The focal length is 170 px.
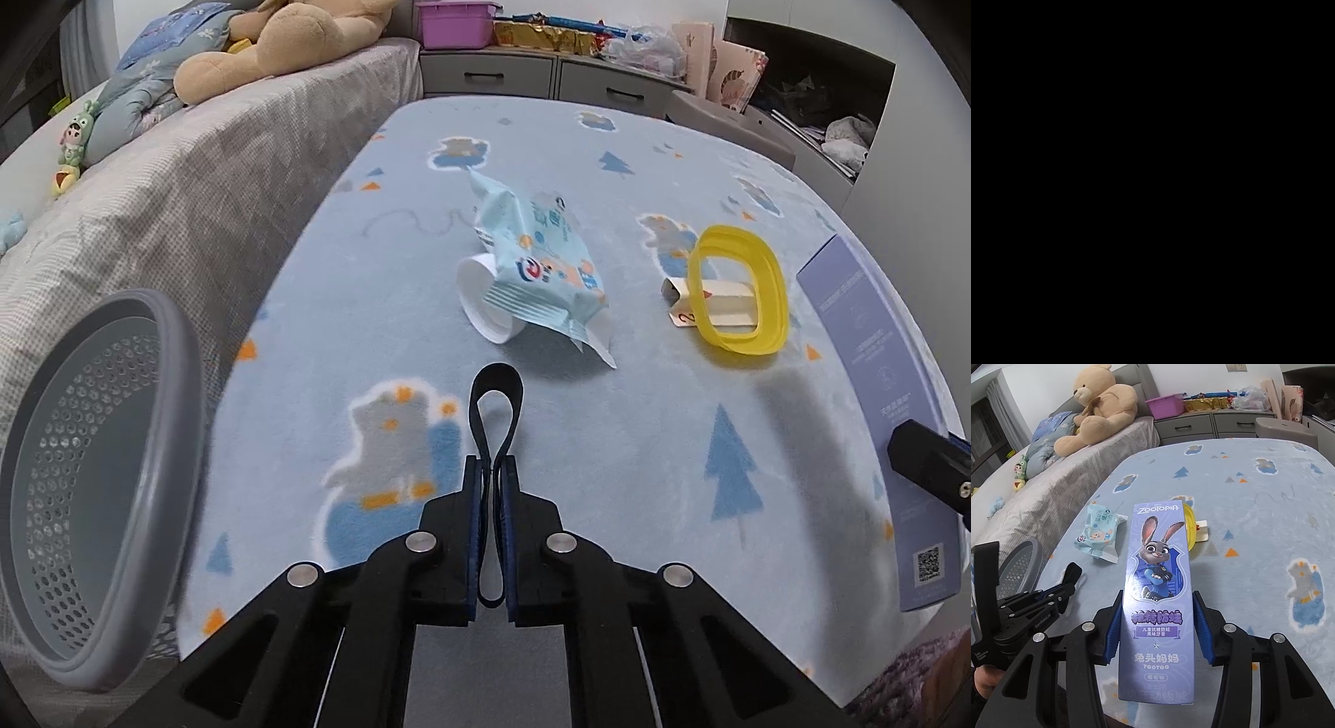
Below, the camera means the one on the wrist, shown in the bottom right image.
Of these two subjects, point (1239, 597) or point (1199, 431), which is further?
point (1199, 431)

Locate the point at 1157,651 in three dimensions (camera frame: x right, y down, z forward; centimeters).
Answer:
(0.2, 5.7, 8.0)

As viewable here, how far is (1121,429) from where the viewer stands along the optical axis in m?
0.961

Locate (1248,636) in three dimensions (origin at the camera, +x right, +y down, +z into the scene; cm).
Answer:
(4.4, 4.2, 6.4)

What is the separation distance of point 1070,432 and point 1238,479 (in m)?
1.574

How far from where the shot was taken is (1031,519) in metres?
0.525

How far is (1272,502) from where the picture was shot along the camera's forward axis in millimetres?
224

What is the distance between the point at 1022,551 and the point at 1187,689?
0.543m

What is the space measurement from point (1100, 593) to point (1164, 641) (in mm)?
160

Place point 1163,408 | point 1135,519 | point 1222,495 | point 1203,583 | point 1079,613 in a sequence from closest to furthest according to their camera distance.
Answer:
point 1135,519
point 1203,583
point 1079,613
point 1222,495
point 1163,408

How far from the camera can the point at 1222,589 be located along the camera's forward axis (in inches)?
6.70

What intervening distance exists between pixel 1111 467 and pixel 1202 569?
834mm

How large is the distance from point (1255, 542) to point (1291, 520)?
78 millimetres

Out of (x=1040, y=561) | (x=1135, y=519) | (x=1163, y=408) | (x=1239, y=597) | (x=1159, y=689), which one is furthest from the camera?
(x=1163, y=408)

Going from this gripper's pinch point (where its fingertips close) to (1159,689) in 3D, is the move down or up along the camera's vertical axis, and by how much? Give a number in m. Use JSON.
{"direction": "down", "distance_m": 0.034}

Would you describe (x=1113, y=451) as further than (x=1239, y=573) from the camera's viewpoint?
Yes

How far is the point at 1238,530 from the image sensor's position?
21.4 cm

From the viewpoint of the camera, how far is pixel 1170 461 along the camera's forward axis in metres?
0.429

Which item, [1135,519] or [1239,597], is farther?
[1239,597]

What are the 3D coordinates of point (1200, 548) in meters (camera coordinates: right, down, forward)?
(0.061, 0.003, 0.217)

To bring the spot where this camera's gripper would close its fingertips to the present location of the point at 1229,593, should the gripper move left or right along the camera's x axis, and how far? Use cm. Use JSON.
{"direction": "right", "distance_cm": 7.5}

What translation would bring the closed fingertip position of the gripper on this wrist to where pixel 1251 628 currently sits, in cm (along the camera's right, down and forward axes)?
(8.9, 3.8, 0.5)

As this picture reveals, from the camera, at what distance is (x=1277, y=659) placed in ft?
0.150

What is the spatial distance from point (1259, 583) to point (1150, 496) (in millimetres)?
256

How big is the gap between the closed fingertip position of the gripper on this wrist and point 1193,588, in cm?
6.9

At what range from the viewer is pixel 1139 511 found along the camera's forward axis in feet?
0.465

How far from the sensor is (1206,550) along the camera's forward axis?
21.1cm
